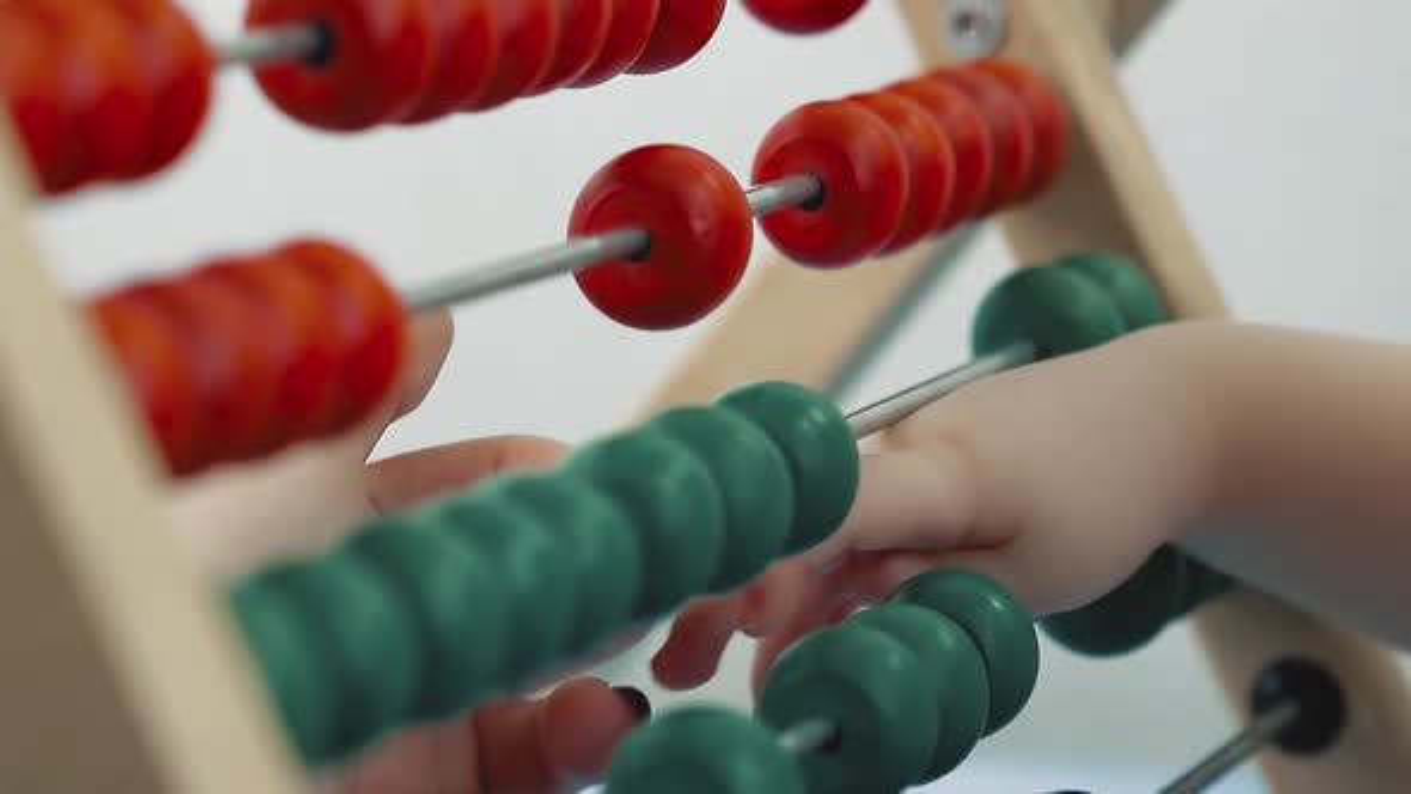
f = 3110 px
### How long is the red bead located at [288, 345] at its longest point? I need it in inches. A rough figure will do. Reply in plain English.
I'd guess 1 in.

### Check the length of the green bead located at [443, 611]. I need it in inches. A rough figure will do. Reply in plain English.
Probably 1 in.

### What would the glossy painted bead located at [357, 644] measure tip to tip? I need it in inches. A rough figure will do. Reply in plain English.
Around 1 in long.

